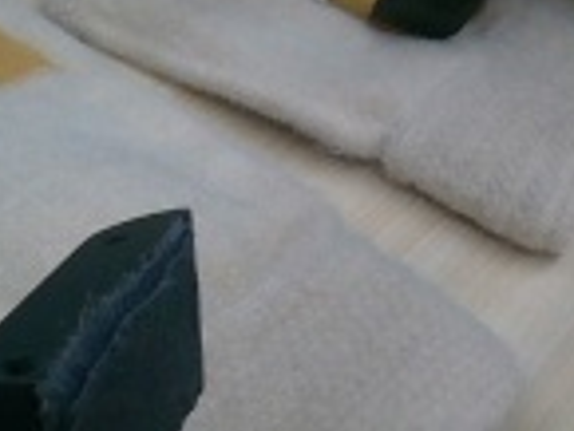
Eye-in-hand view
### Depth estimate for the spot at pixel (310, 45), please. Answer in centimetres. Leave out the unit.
22.8

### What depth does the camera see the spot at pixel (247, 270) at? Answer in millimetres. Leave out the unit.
178

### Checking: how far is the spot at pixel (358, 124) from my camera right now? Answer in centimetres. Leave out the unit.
21.1

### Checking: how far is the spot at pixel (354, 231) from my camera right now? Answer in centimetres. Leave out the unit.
18.8

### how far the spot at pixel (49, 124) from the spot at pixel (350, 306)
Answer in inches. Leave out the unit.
3.4

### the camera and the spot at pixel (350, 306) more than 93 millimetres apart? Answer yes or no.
Yes.

